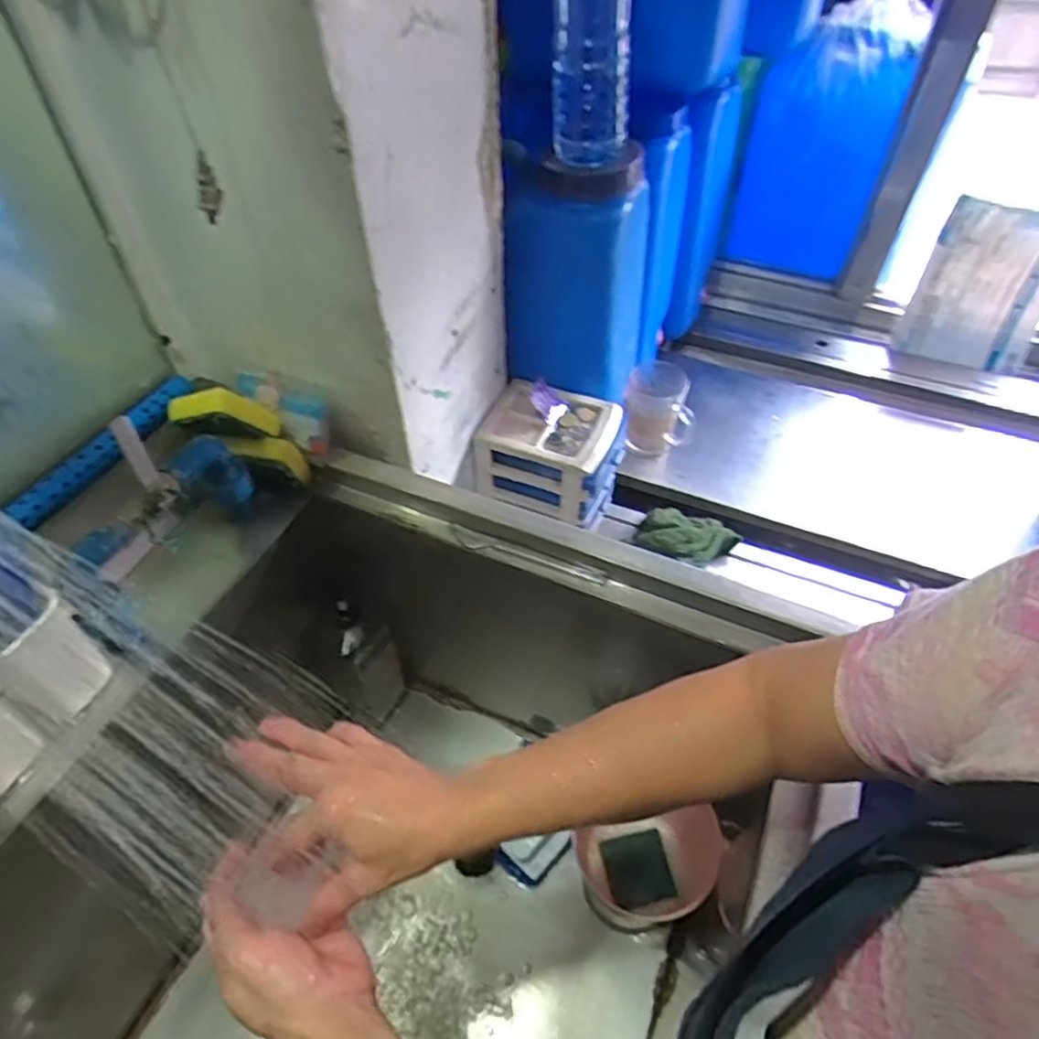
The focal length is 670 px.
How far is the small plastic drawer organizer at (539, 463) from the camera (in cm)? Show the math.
Edges: (475, 433), (616, 471)
Physical span ≈ 19.9 cm
Apparent span = √((616 - 475)² + (471 - 433)²) = 146 px
Depth = focal length · physical span / apparent span = 670 · 19.9 / 146 = 91.3 cm
